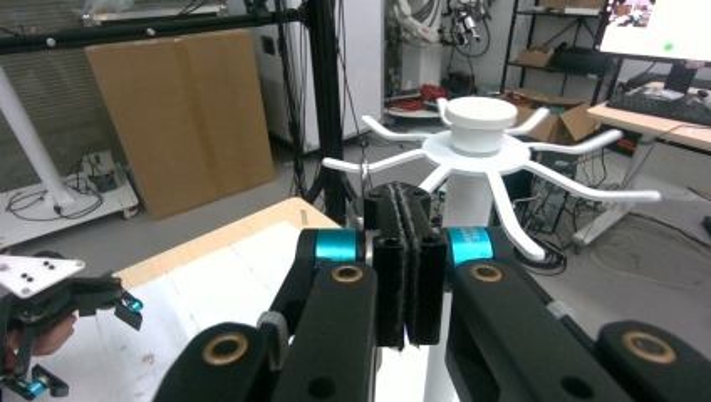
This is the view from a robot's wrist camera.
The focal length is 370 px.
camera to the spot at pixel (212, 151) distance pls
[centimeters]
202.7 centimeters.

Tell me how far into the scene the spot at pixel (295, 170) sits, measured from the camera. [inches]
64.3 inches.

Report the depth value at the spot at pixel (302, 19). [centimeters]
135.4 centimeters.

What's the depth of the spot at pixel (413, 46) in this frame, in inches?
118.5 inches.

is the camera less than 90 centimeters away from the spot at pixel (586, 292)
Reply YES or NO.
NO.

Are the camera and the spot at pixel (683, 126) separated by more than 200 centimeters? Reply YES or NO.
NO.

